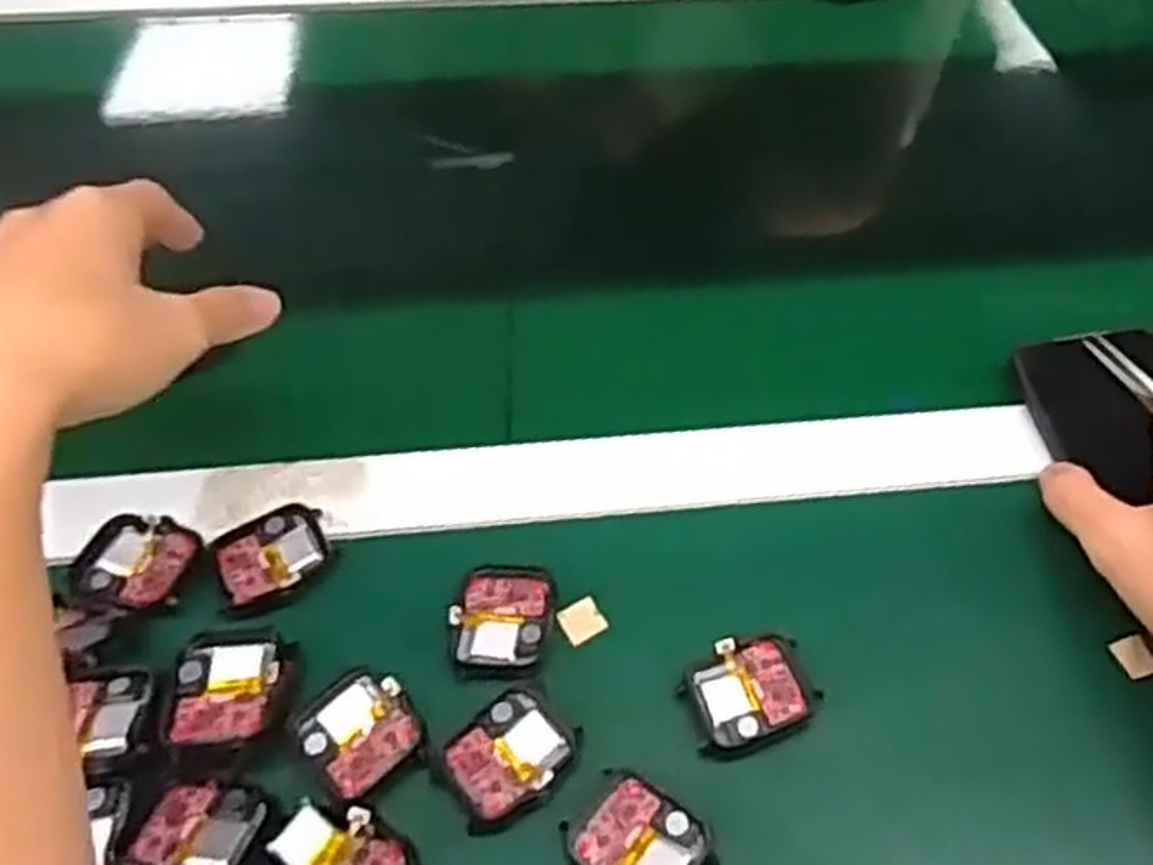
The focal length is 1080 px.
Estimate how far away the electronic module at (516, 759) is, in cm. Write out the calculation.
Endpoints: (469, 823), (575, 732)
True size ≈ 5.0 cm
Size in the image = √((575 − 469)² + (823 − 732)²) = 140 px
Distance from the camera = focal length × true size ÷ size in the image = 1080 × 5.0 ÷ 140 = 38.6 cm
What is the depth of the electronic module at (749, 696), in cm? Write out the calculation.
Endpoints: (691, 713), (802, 666)
True size ≈ 4.5 cm
Size in the image = √((802 − 691)² + (713 − 666)²) = 121 px
Distance from the camera = focal length × true size ÷ size in the image = 1080 × 4.5 ÷ 121 = 40.2 cm
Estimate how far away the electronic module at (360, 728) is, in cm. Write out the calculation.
Endpoints: (314, 773), (408, 696)
True size ≈ 4.4 cm
Size in the image = √((408 − 314)² + (773 − 696)²) = 122 px
Distance from the camera = focal length × true size ÷ size in the image = 1080 × 4.4 ÷ 122 = 39.0 cm
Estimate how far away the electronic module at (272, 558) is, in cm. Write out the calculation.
Endpoints: (218, 584), (327, 536)
True size ≈ 4.8 cm
Size in the image = √((327 − 218)² + (584 − 536)²) = 119 px
Distance from the camera = focal length × true size ÷ size in the image = 1080 × 4.8 ÷ 119 = 43.6 cm
